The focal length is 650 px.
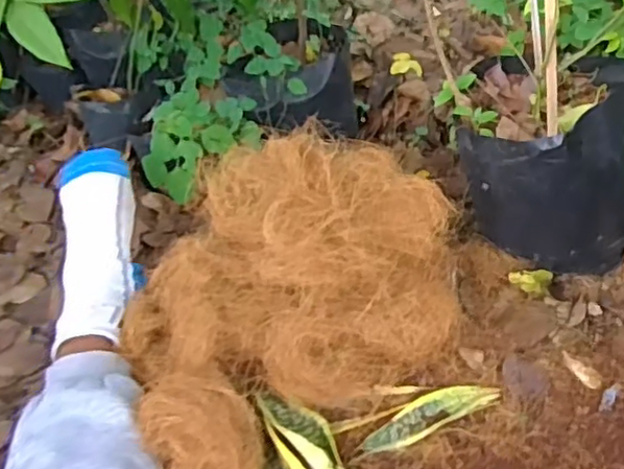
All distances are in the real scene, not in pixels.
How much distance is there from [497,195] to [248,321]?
12.37 inches

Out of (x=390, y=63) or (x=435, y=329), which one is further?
(x=390, y=63)

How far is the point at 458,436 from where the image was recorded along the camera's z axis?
0.701 m

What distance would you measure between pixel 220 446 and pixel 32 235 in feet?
1.848

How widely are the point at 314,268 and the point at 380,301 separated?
0.264 ft

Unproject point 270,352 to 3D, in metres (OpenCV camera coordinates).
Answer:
(-0.035, 0.117, 0.719)

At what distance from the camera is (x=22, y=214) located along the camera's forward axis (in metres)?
1.142

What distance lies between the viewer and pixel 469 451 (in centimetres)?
69.2

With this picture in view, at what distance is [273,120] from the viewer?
97.9 cm

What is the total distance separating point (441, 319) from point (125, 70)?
2.334ft

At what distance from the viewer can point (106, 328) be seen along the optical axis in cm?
83.7

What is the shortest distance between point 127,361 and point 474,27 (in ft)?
2.664

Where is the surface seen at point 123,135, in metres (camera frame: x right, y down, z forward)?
(-0.289, -0.166, 1.107)

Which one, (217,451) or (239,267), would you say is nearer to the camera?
(217,451)

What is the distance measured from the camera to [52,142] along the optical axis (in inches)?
49.11

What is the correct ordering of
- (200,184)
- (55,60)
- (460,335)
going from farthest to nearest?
(200,184), (460,335), (55,60)

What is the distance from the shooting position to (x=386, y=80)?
1122 millimetres

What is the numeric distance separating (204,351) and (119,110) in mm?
528

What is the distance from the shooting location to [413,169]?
1.036 metres

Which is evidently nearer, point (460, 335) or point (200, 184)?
point (460, 335)

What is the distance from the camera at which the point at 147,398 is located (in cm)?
72.6

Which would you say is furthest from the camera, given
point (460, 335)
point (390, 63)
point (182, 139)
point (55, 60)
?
point (390, 63)

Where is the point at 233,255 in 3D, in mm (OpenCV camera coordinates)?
(-83, 19, 794)
